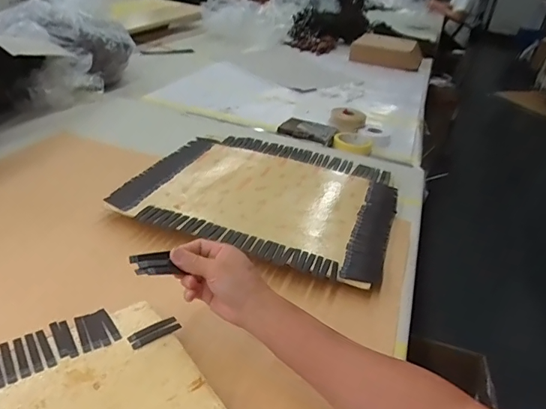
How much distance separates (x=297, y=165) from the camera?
945 mm

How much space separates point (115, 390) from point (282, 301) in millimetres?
193

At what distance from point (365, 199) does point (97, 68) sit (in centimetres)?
83.1

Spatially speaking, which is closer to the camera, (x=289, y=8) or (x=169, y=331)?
(x=169, y=331)

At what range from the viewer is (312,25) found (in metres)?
2.152

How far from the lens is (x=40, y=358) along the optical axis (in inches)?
18.80

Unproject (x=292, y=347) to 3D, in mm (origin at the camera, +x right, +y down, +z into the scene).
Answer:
(19, 146, 455)

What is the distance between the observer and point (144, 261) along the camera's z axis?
1.571 feet

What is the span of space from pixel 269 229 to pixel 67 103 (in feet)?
2.233

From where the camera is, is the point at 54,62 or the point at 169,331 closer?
the point at 169,331

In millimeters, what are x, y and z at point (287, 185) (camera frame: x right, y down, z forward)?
(28, -37, 866)

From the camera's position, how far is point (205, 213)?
29.94 inches

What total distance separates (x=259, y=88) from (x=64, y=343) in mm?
1175

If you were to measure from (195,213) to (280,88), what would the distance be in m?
0.881

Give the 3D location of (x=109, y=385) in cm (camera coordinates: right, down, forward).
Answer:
(-16.9, 18.7, 45.8)

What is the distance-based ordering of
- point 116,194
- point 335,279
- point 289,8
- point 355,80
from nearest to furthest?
point 335,279, point 116,194, point 355,80, point 289,8

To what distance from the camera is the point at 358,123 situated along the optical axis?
124.7 centimetres

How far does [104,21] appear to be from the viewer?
49.32 inches

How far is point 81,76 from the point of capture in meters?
1.122

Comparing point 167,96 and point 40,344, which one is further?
point 167,96

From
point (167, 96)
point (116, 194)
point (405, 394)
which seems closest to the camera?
point (405, 394)

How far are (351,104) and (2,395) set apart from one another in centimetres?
143.6

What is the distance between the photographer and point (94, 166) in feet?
2.722
